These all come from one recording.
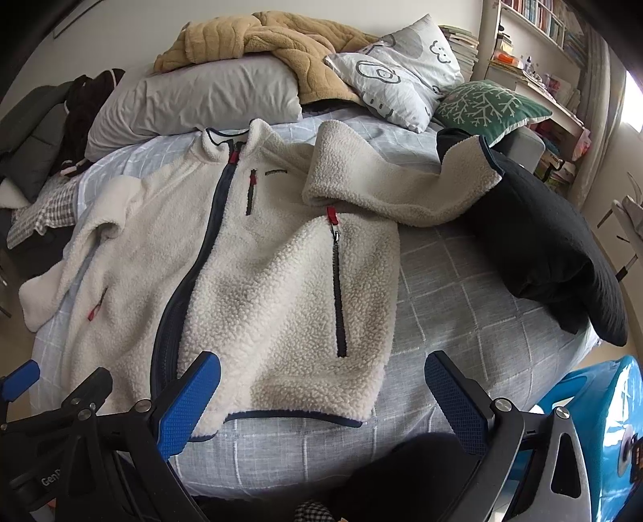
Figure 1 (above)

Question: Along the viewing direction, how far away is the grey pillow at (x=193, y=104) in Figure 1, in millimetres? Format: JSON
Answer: {"estimate_mm": 491}

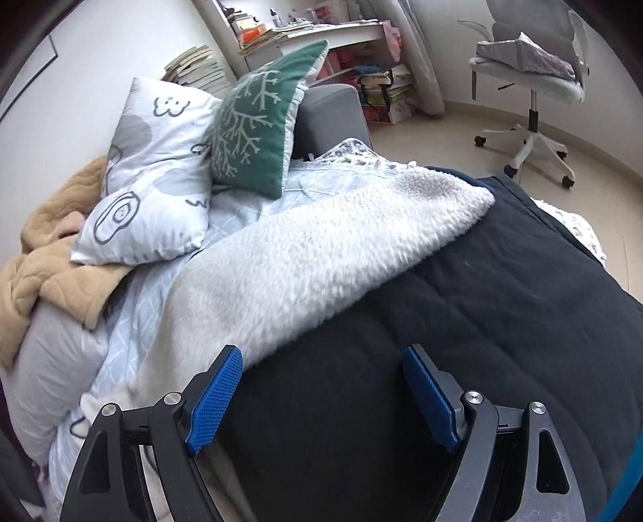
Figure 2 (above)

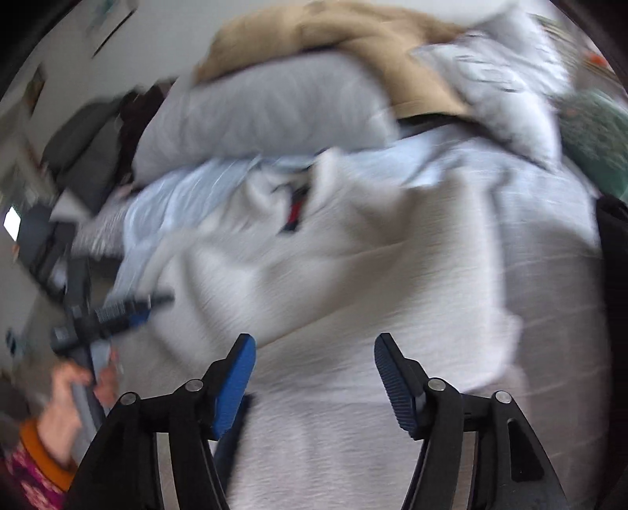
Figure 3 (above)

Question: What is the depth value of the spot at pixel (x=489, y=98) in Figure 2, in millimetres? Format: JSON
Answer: {"estimate_mm": 1011}

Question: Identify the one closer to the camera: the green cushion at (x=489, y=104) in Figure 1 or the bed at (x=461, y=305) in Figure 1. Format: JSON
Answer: {"estimate": "bed"}

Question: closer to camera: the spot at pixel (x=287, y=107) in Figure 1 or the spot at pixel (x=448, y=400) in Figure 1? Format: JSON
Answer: {"estimate": "spot at pixel (x=448, y=400) in Figure 1"}

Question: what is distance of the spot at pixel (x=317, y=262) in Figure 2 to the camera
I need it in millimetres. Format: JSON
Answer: {"estimate_mm": 149}

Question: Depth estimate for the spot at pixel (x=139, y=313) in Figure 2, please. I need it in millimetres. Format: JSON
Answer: {"estimate_mm": 415}

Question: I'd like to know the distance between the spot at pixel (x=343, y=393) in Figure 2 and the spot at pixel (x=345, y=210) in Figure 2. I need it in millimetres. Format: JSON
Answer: {"estimate_mm": 128}

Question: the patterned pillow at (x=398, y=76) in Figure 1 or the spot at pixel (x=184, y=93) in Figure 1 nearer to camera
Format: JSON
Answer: {"estimate": "spot at pixel (x=184, y=93) in Figure 1"}

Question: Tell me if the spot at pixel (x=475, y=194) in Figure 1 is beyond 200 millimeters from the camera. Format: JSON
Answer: {"estimate": true}

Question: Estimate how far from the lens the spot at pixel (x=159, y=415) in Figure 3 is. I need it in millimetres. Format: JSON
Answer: {"estimate_mm": 59}

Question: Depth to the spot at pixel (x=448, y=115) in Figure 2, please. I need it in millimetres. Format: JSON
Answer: {"estimate_mm": 1247}

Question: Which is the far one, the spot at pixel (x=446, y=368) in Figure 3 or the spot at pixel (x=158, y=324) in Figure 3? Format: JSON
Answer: {"estimate": "spot at pixel (x=158, y=324) in Figure 3"}

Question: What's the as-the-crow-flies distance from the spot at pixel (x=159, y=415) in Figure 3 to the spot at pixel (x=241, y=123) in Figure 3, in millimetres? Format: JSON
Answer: {"estimate_mm": 529}

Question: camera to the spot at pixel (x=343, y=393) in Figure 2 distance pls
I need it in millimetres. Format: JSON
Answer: {"estimate_mm": 109}

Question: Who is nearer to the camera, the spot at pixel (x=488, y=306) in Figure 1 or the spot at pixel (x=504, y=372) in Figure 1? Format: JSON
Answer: {"estimate": "spot at pixel (x=504, y=372) in Figure 1"}

